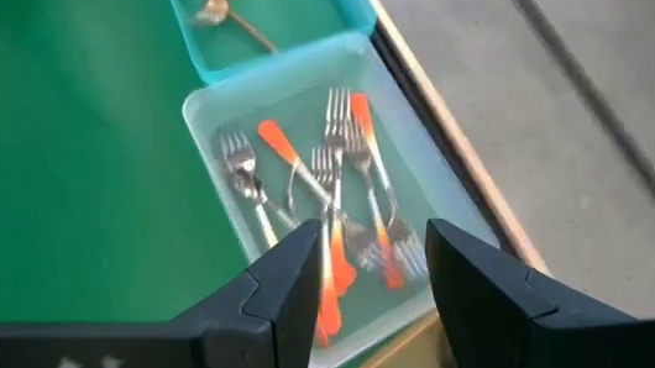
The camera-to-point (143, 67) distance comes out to 437 mm.
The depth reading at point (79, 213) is 385 mm.
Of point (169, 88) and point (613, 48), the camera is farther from point (613, 48).
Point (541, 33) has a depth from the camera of 1224 mm.
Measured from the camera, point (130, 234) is 382 mm away.
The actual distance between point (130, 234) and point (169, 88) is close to 157 mm.
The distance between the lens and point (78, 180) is 394 mm.
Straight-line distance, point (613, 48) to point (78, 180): 1491 mm.
